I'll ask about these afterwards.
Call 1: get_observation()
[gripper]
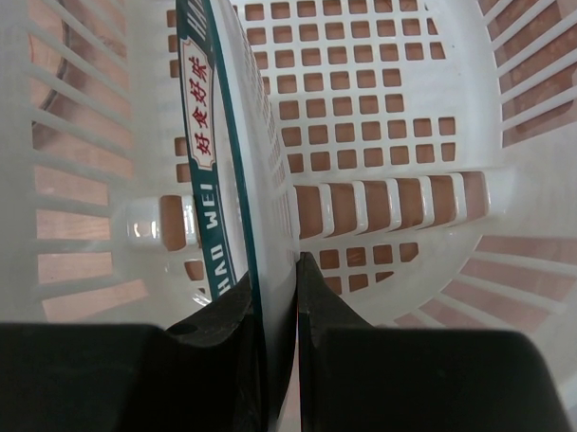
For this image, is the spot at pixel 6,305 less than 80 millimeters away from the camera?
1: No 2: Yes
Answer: 1: No
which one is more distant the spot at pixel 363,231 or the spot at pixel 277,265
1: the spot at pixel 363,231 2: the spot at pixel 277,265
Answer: 1: the spot at pixel 363,231
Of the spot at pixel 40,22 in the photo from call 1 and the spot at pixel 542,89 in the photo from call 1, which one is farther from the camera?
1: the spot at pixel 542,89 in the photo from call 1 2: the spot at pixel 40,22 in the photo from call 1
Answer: 1: the spot at pixel 542,89 in the photo from call 1
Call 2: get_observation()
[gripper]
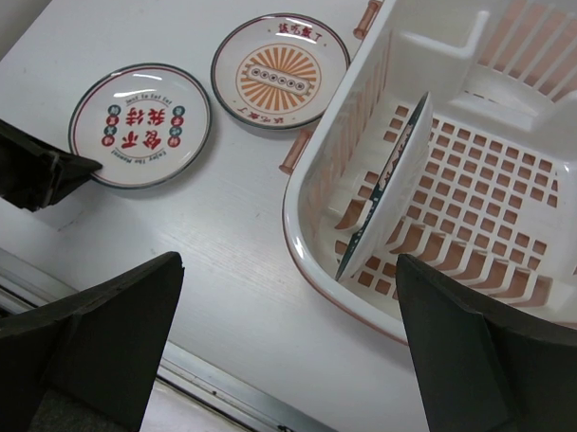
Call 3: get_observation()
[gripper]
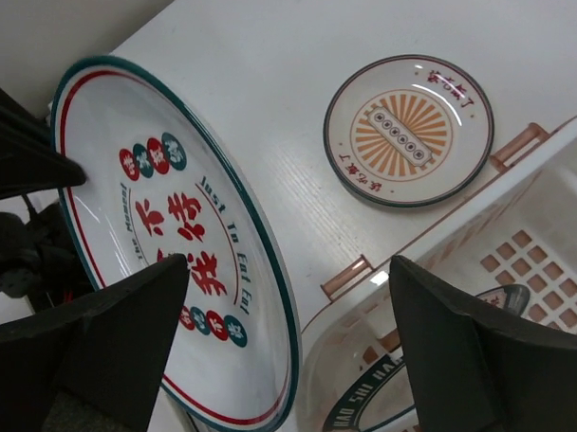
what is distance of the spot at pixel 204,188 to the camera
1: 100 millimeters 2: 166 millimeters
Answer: 2: 166 millimeters
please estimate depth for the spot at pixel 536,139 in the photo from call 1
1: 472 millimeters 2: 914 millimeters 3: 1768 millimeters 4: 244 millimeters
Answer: 4: 244 millimeters
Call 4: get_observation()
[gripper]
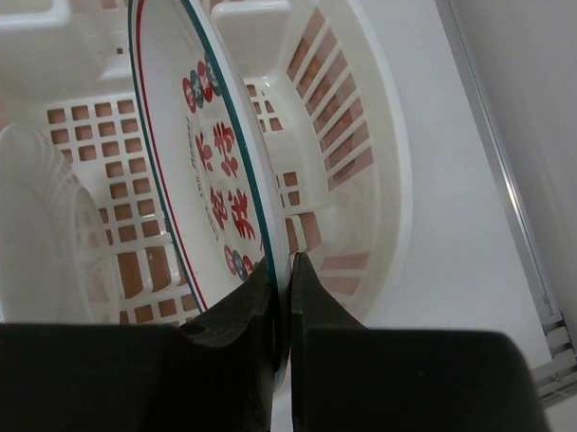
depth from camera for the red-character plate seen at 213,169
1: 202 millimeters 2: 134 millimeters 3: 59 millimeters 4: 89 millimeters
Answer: 1: 202 millimeters
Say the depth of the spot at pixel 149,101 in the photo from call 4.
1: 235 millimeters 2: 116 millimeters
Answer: 1: 235 millimeters
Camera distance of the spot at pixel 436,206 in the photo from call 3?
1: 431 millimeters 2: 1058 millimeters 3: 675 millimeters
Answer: 1: 431 millimeters
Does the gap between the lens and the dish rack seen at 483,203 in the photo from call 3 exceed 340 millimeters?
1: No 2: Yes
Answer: 1: No
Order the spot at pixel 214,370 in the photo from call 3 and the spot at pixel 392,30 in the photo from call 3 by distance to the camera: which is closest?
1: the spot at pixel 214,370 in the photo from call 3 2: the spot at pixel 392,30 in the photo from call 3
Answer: 1: the spot at pixel 214,370 in the photo from call 3
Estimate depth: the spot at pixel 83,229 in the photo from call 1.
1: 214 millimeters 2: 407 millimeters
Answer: 1: 214 millimeters
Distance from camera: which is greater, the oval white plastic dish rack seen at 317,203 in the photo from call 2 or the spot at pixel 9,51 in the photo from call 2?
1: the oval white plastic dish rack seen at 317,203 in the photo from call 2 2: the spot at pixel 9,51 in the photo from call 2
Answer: 2: the spot at pixel 9,51 in the photo from call 2
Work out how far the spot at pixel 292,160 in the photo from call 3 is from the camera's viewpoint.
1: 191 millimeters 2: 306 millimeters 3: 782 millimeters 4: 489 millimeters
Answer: 4: 489 millimeters
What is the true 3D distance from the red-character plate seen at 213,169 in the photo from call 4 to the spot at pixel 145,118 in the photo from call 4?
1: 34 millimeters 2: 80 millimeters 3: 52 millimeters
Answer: 2: 80 millimeters
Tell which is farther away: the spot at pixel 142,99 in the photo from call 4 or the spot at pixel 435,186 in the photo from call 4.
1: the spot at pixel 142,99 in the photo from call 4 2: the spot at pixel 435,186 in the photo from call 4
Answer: 2: the spot at pixel 435,186 in the photo from call 4
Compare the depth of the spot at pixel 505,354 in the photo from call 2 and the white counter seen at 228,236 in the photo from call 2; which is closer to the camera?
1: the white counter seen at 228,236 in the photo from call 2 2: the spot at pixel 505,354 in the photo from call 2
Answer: 2: the spot at pixel 505,354 in the photo from call 2
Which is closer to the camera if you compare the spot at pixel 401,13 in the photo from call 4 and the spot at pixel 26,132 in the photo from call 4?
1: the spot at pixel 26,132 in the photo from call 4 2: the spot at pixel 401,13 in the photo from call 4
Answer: 1: the spot at pixel 26,132 in the photo from call 4
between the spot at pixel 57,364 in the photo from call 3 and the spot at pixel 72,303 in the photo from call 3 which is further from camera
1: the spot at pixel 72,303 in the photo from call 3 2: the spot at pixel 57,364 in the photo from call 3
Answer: 1: the spot at pixel 72,303 in the photo from call 3
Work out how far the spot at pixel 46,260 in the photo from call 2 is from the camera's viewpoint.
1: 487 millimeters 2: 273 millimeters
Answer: 1: 487 millimeters
